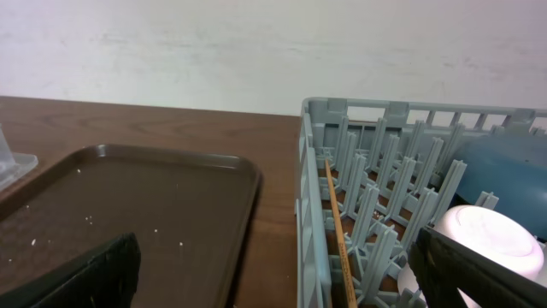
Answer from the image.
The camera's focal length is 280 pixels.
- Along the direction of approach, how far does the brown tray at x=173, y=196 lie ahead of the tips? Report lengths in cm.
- 24.2 cm
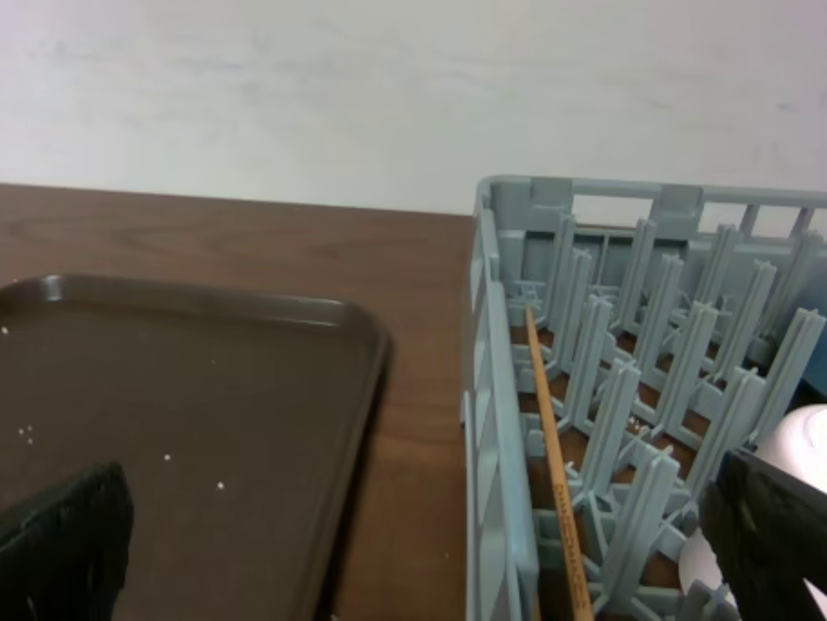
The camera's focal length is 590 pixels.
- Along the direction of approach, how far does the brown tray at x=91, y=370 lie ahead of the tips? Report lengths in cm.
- 25.1 cm
